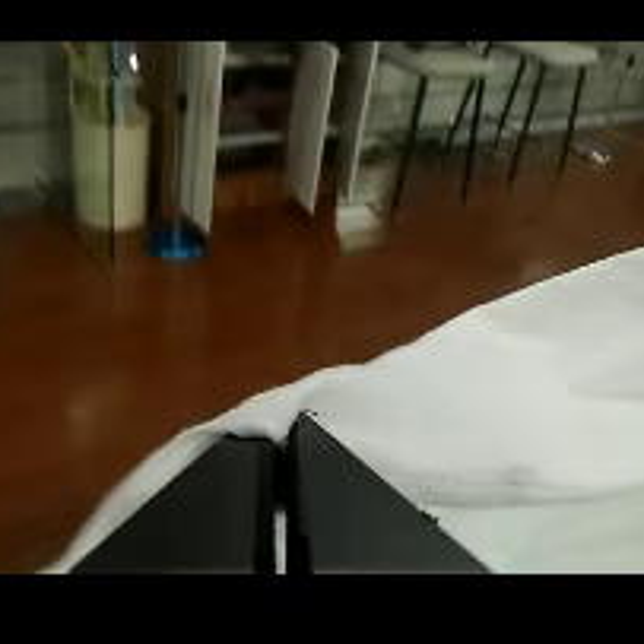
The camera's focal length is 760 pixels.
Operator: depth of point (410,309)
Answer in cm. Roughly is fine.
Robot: 256 cm
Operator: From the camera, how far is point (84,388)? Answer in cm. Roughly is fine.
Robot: 197 cm
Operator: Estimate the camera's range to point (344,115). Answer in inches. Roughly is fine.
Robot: 119 in
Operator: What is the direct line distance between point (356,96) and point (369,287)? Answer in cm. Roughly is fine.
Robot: 82 cm
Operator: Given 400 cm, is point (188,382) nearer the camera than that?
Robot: yes
